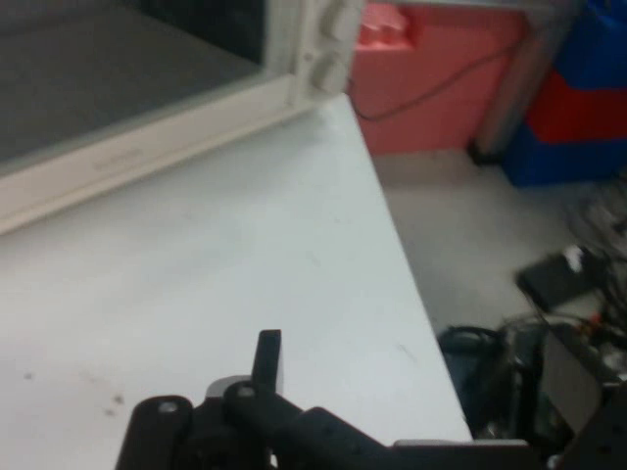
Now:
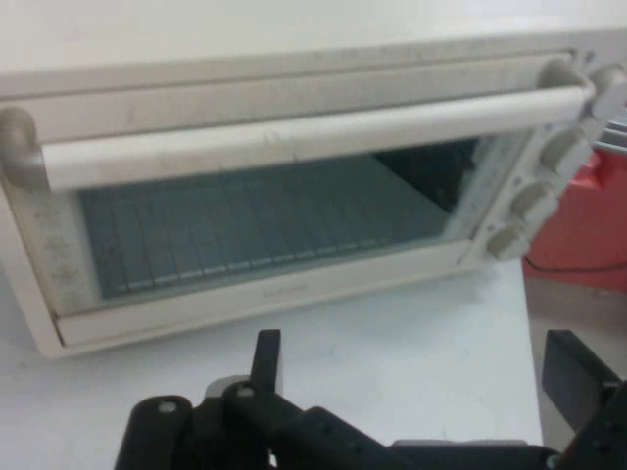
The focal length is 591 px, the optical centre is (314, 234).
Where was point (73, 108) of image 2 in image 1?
out of view
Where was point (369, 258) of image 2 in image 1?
[196, 108]
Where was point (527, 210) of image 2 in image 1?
[334, 23]
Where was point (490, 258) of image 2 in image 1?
[316, 93]
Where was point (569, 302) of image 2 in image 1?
[413, 167]
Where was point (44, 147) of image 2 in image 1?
out of view
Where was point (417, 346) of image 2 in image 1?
[269, 190]
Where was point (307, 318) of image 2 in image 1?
[152, 191]
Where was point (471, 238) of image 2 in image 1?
[292, 72]
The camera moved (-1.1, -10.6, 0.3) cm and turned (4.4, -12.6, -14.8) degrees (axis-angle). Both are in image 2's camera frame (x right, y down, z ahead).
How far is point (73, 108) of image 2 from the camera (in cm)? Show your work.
Same point in image 1: out of view, so can't triangulate
Depth by eye ~ 33.5 cm
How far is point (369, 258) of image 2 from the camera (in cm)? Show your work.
Same point in image 1: (196, 108)
Lens distortion: small
With the camera's turn undone = (196, 108) rotated by (-4.4, 12.6, 14.8) degrees = (356, 147)
Disparity in y = 147 - 258 = -111 px
Pixels from centre = 147 - 234 = -87 px
Depth = (focal length * move down - pixels from centre * move ahead) / disparity = (591 * (-10.6) - (-87) * 0.3) / (-111) = (-6264.6 - (-26.1)) / (-111) = -6238.5 / (-111) = 56.2 cm
